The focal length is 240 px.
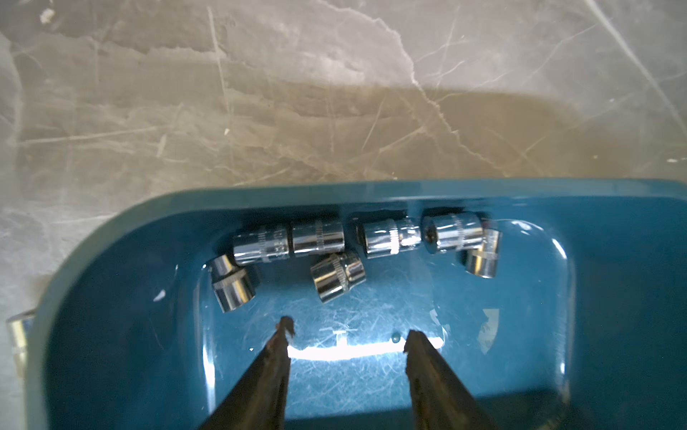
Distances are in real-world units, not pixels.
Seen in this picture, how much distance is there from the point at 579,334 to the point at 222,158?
0.760ft

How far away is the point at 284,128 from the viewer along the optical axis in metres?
0.129

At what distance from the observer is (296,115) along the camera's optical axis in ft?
0.426

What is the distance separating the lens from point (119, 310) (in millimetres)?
83

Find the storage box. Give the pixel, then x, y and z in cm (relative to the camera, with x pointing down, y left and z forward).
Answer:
[613, 261], at (2.6, -14.4, 12.8)

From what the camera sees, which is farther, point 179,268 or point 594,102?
point 594,102

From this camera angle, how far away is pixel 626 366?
0.413ft

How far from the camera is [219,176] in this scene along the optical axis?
0.418 feet

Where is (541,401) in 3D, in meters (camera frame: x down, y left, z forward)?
(0.115, -0.125, 0.152)

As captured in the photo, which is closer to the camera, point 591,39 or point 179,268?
point 179,268

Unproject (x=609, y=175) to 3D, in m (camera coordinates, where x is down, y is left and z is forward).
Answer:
(-0.020, -0.169, 0.153)

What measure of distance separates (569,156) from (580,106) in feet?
0.095

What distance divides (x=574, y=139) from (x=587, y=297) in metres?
0.089

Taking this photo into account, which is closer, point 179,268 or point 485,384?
point 179,268

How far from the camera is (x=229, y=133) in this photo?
0.416 feet

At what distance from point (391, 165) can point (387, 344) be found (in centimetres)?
9.7

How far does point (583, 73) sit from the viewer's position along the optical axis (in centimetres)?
14.6

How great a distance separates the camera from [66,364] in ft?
0.221
